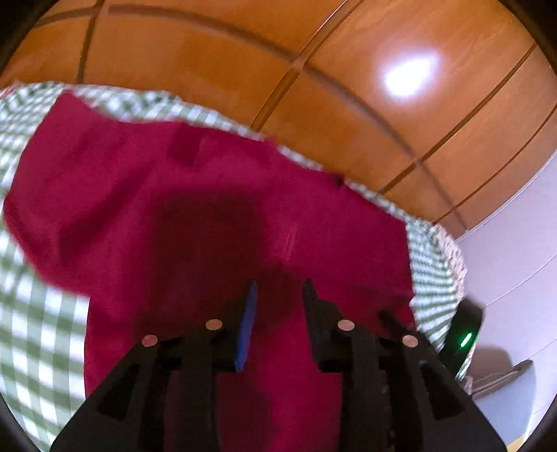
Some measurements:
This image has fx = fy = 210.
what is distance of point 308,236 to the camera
I'd estimate 24.3 cm.
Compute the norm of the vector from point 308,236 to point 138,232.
It comes to 17.7 cm.
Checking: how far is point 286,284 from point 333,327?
Around 11.5 cm.
